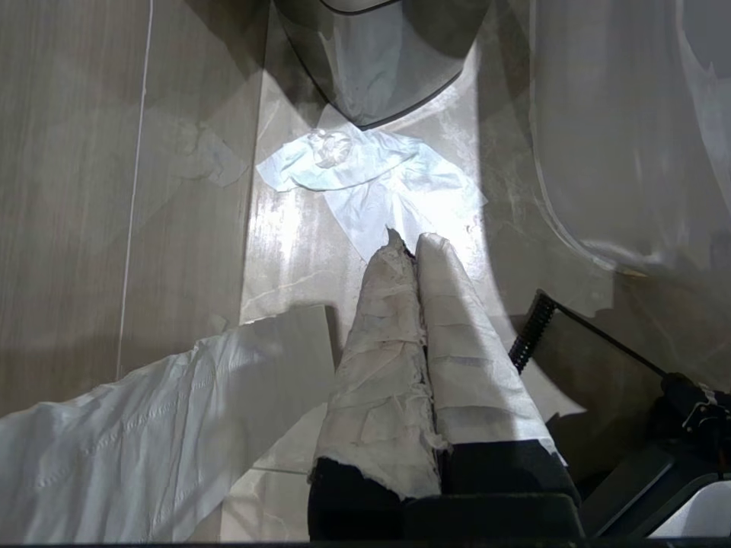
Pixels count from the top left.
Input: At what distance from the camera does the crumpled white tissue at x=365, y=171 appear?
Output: 0.59 m
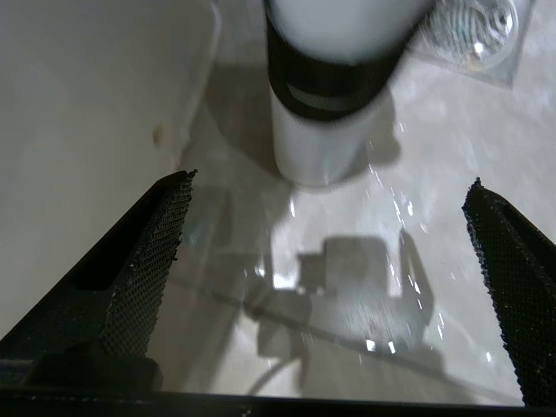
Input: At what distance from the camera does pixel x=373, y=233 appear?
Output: 0.29 m
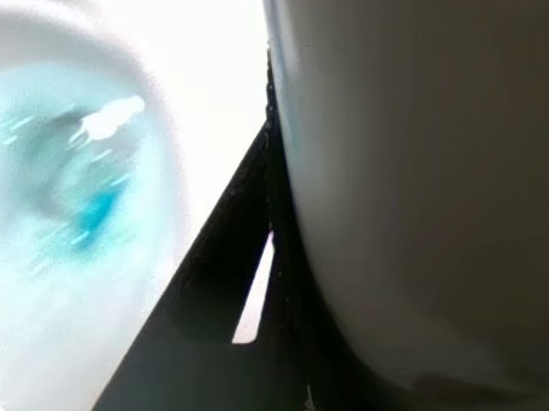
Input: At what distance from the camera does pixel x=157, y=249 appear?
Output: 0.53 m
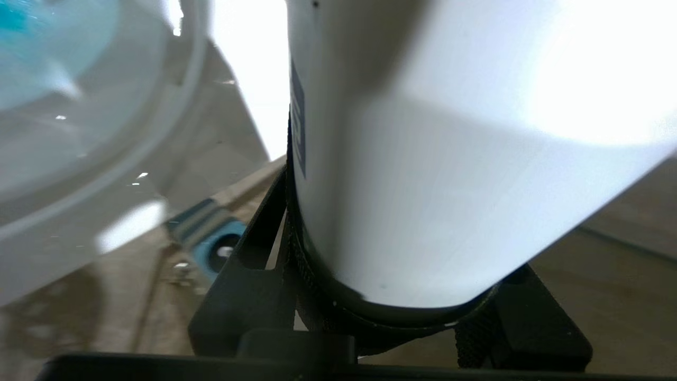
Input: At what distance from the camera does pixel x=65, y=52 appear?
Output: 0.29 m
